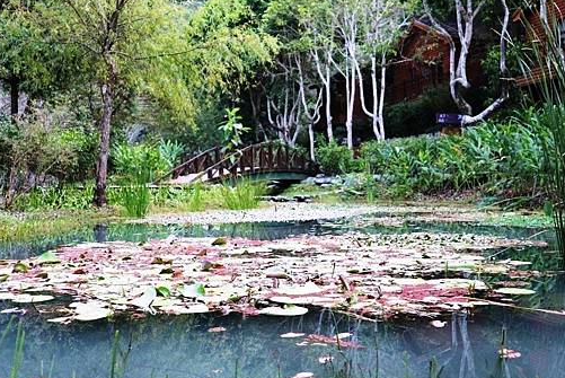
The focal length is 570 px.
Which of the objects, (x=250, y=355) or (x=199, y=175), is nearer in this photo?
(x=250, y=355)

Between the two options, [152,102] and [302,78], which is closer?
[152,102]

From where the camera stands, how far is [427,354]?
152 centimetres

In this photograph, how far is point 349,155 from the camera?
57.2 ft

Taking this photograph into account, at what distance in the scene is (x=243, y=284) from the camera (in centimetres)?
238

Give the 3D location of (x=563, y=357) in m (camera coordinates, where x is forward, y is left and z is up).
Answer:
(1.51, -0.75, -0.45)

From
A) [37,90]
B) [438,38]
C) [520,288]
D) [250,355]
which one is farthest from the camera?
[438,38]

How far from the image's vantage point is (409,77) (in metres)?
22.1

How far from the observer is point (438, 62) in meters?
20.0

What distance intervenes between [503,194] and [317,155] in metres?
12.0

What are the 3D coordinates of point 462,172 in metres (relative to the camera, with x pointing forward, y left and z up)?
(9.52, -3.03, 0.28)

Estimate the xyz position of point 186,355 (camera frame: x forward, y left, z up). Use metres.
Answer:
(1.54, 0.26, -0.45)

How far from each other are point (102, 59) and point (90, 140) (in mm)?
3434

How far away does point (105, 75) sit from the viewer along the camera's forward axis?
868 cm

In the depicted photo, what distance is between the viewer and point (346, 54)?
17.0 meters

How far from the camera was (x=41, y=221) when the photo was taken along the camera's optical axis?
19.1 ft

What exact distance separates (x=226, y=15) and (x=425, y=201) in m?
4.75

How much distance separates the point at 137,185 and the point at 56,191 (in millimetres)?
2450

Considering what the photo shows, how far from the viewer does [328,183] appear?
17032 mm

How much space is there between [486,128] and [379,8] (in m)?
7.18

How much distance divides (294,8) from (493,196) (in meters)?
11.4

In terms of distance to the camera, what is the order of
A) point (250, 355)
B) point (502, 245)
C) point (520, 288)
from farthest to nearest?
point (502, 245)
point (520, 288)
point (250, 355)

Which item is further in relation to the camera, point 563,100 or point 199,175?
point 199,175
